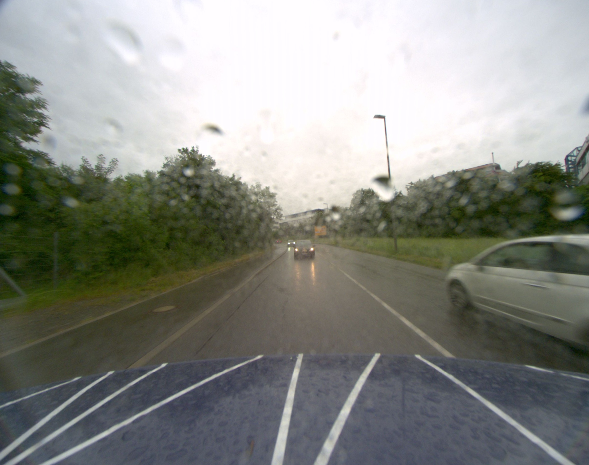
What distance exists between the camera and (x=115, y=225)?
8.39 metres

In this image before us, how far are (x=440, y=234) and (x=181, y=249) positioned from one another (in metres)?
34.1

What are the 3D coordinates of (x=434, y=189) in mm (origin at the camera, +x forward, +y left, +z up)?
(32737, -20403, 6223)

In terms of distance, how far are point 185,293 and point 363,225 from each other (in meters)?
67.4

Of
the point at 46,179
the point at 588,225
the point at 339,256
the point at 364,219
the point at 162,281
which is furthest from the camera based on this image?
the point at 364,219

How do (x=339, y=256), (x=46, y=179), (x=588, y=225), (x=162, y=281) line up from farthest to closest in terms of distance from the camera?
(x=588, y=225) → (x=339, y=256) → (x=46, y=179) → (x=162, y=281)

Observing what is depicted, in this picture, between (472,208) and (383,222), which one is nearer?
(472,208)

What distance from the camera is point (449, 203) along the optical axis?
30823 mm

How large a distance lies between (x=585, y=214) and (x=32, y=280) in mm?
36074

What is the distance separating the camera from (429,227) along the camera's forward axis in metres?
33.5

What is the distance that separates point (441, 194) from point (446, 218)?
167 inches

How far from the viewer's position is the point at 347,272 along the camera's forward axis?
35.5ft

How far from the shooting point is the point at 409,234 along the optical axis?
36.4 metres

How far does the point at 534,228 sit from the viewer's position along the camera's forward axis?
23997mm

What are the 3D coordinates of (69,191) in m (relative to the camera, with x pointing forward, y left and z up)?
(15.71, 14.97, 2.68)

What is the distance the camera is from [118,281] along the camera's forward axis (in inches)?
318

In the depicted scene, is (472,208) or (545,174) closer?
(545,174)

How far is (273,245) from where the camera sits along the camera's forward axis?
45156mm

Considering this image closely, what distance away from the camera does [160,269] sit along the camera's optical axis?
358 inches

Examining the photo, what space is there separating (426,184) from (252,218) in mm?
27066

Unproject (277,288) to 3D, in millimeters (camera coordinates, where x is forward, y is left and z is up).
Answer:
(7655, 578, -1904)

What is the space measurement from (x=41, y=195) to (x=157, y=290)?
876 cm

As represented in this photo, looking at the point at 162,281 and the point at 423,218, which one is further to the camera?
the point at 423,218
